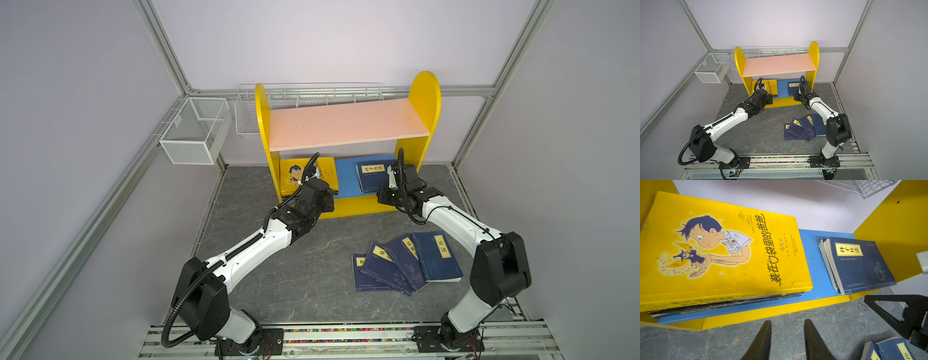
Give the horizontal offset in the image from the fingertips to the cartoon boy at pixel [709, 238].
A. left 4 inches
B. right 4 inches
A
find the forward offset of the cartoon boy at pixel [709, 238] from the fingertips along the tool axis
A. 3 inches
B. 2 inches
A
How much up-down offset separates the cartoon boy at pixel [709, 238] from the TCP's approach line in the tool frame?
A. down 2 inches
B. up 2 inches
B
